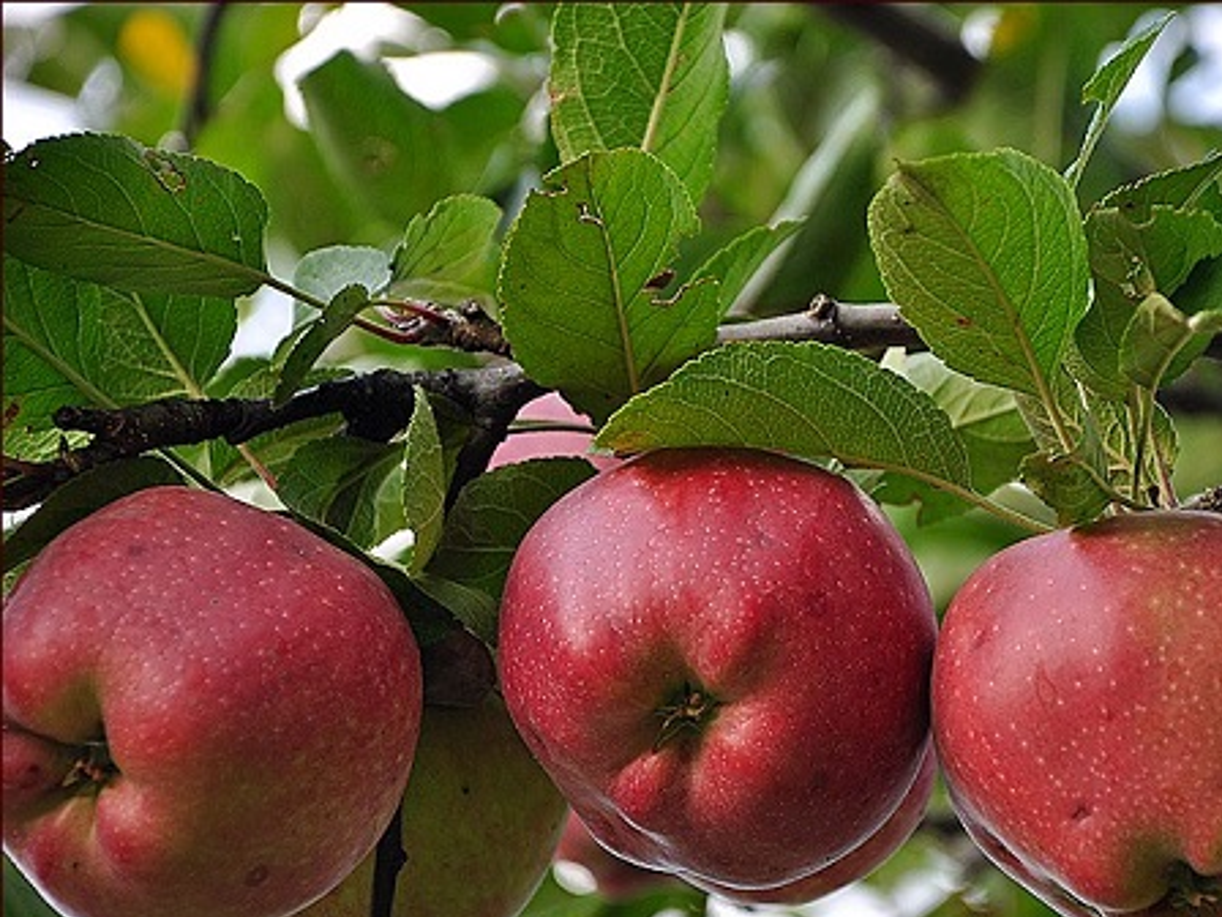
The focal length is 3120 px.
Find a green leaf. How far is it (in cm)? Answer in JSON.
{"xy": [795, 410], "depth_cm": 51.1}
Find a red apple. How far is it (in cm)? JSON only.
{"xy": [1174, 740], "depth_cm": 47.9}
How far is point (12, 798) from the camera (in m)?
0.497
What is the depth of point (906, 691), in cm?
51.3
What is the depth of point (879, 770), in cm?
50.9
